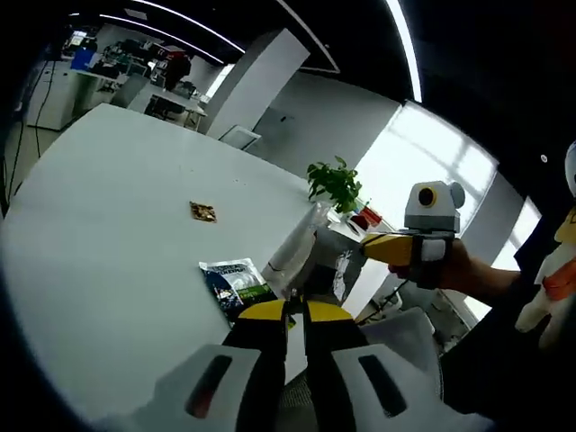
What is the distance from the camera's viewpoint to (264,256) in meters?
0.421

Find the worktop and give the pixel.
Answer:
[108, 207]

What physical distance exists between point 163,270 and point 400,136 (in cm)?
301.0

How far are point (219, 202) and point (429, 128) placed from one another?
9.788ft

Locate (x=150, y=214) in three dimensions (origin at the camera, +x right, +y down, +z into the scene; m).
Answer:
(-0.269, -0.001, 0.289)

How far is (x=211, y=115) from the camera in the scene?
246.2cm

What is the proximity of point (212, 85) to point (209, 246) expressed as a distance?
6560 millimetres

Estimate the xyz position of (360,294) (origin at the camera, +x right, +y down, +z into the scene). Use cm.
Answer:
(21.4, 25.0, 53.6)

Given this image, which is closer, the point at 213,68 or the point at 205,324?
the point at 205,324

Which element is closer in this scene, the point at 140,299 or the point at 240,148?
the point at 140,299

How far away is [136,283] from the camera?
0.577 feet

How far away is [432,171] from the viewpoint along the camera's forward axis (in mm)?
2051

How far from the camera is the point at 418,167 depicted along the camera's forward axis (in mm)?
2164

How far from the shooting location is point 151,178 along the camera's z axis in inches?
14.48

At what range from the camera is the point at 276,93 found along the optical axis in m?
2.724

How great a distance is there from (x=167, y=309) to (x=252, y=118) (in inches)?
125.99

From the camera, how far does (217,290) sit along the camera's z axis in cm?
26.2

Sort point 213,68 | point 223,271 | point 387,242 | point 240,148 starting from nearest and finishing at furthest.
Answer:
point 387,242 < point 223,271 < point 240,148 < point 213,68
